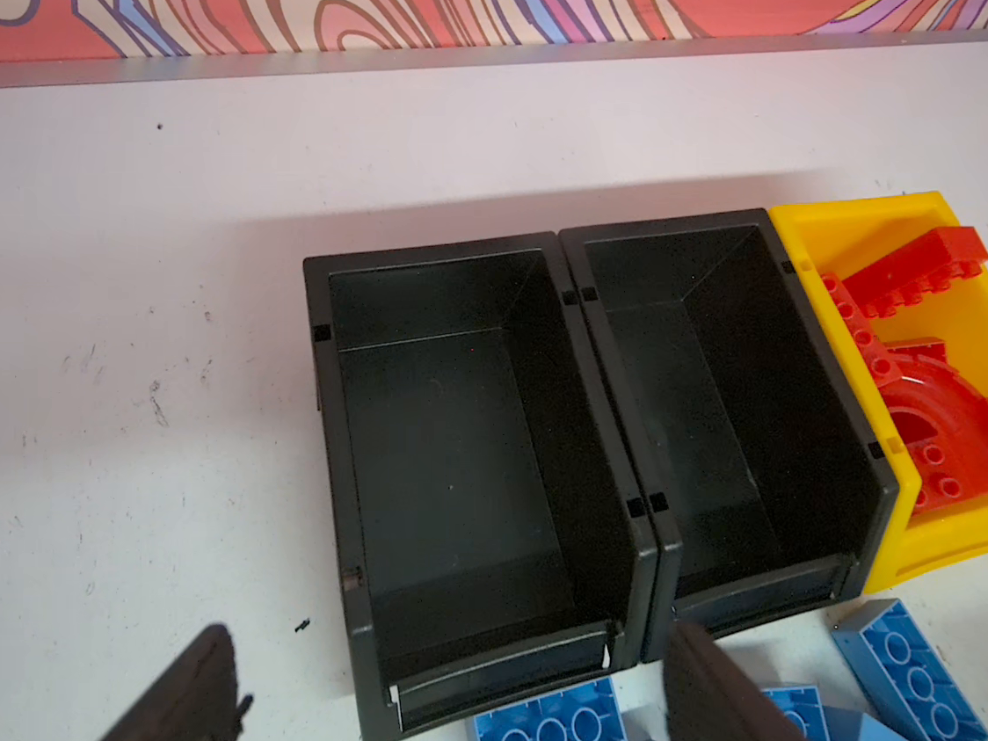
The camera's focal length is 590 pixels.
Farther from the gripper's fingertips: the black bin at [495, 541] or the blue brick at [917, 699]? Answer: The blue brick.
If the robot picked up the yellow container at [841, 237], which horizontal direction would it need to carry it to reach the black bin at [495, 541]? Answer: Left.
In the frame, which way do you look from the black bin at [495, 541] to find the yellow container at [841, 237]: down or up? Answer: Up.
